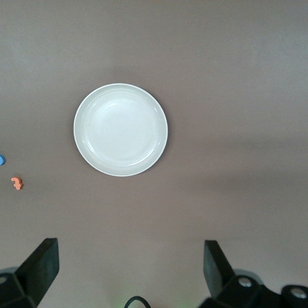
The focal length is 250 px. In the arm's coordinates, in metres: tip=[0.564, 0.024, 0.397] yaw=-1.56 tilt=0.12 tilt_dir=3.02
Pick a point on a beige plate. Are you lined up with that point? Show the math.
Beige plate: pixel (120, 128)
Going straight down, the gripper lands at: (145, 140)
Gap right in the image ≈ -0.054 m
Gap up in the image ≈ 0.028 m
Image right, in the arm's axes = (cos(yaw), sin(yaw)) = (cos(-1.56), sin(-1.56)) = (0.011, -1.000)
Image up, in the arm's axes = (-sin(yaw), cos(yaw)) = (1.000, 0.011)
Move = gap right × image right + gap up × image up = -0.054 × (0.011, -1.000) + 0.028 × (1.000, 0.011) = (0.027, 0.054) m
New position = tip + move = (0.564, 0.024) + (0.027, 0.054) = (0.591, 0.078) m
Distance to move = √(0.027² + 0.054²) = 0.060 m
Lined up (within 0.02 m)? 0.060 ≥ 0.02, so no
